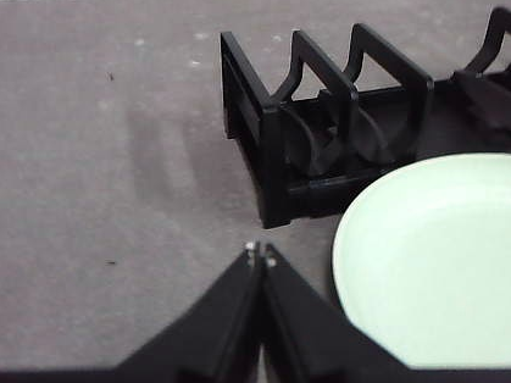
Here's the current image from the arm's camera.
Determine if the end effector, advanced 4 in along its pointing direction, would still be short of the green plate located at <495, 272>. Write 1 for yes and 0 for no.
1

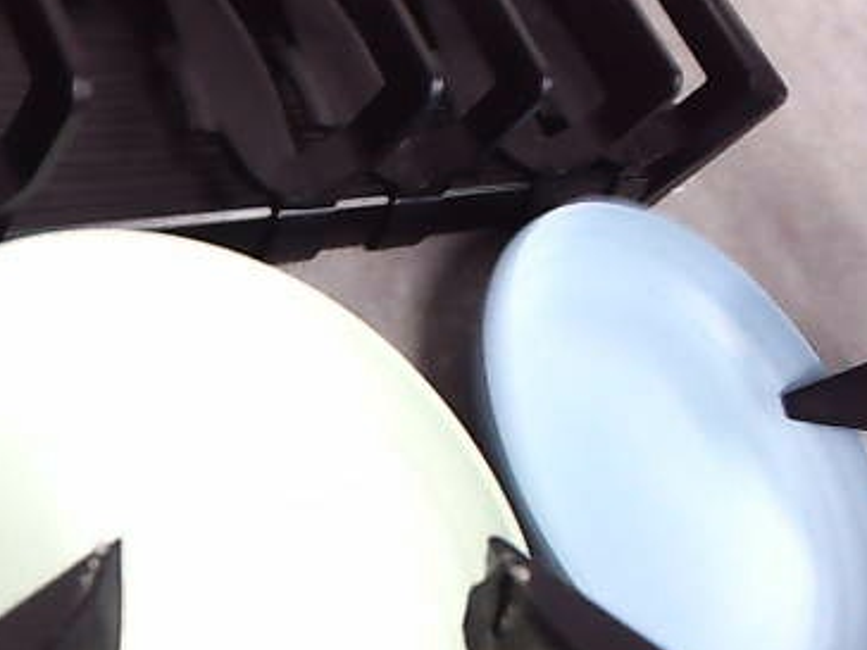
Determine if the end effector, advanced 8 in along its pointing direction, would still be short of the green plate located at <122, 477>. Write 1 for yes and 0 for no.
0

